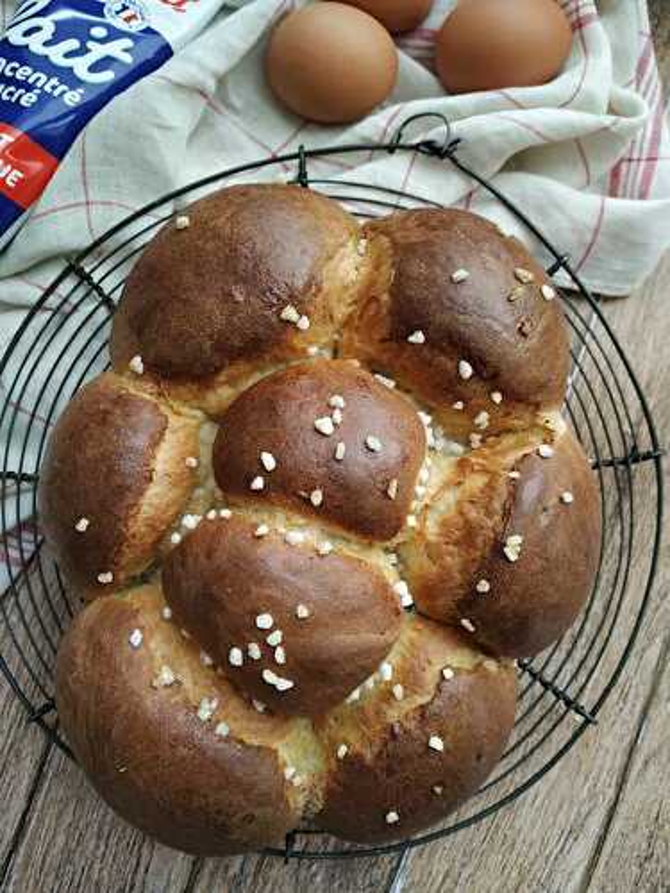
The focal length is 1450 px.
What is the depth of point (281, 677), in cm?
55.5
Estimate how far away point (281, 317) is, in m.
0.575
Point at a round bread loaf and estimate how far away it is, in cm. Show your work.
Pixel: (313, 518)
Edge pixels: (233, 851), (388, 218)
Span in pixels = sqrt((388 - 233)**2 + (851 - 218)**2) = 652 px
Real span ~ 26.0 cm
Distance = focal length * real span / span in pixels = 1450 * 26.0 / 652 = 57.8 cm
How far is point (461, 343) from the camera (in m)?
0.576
